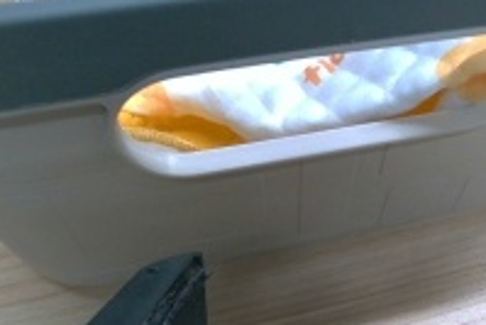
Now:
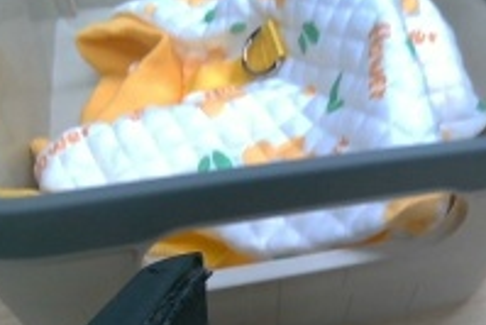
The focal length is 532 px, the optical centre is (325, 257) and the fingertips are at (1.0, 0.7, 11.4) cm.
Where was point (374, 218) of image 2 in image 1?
[425, 76]
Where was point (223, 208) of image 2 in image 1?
[217, 44]
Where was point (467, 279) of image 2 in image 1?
out of view
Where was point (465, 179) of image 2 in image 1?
out of view
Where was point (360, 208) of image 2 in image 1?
[406, 61]
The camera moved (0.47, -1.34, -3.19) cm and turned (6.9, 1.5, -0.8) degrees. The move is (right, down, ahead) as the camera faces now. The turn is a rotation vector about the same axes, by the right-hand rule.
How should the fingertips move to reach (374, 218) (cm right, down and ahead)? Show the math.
Same point in image 1: (425, 76)
Lens distortion: small
With the camera's turn undone = (425, 76) rotated by (-6.9, -1.5, 0.8) degrees = (410, 147)
Parallax in y = 147 - 218 = -71 px
Pixels from centre = 147 - 257 = -110 px
Depth = (focal length · move down - pixels from centre · move ahead) / parallax = (532 · (-1.34) - (-110) · (-3.19)) / (-71) = (-712.88 - 350.9) / (-71) = -1063.78 / (-71) = 15.0 cm
Right of the camera = (x - centre x) · depth / focal length = (374 - 325) · 15.0 / 532 = 1.4 cm
Down from the camera = (y - centre y) · depth / focal length = (218 - 257) · 15.0 / 532 = -1.1 cm
Offset = (right, down, depth) - fingertips = (1.4, -1.1, 15.0) - (1.0, 0.7, 11.4) = (0.4, -1.8, 3.6) cm
Between the fingers? no
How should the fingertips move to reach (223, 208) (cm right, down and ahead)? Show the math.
Same point in image 1: (217, 44)
Lens distortion: small
With the camera's turn undone = (217, 44) rotated by (-6.9, -1.5, 0.8) degrees = (209, 113)
Parallax in y = 113 - 208 = -95 px
Pixels from centre = 113 - 257 = -144 px
Depth = (focal length · move down - pixels from centre · move ahead) / parallax = (532 · (-1.34) - (-144) · (-3.19)) / (-95) = (-712.88 - 459.36) / (-95) = -1172.24 / (-95) = 12.3 cm
Right of the camera = (x - centre x) · depth / focal length = (223 - 325) · 12.3 / 532 = -2.4 cm
Down from the camera = (y - centre y) · depth / focal length = (208 - 257) · 12.3 / 532 = -1.1 cm
Offset = (right, down, depth) - fingertips = (-2.4, -1.1, 12.3) - (1.0, 0.7, 11.4) = (-3.4, -1.8, 0.9) cm
Between the fingers? maybe
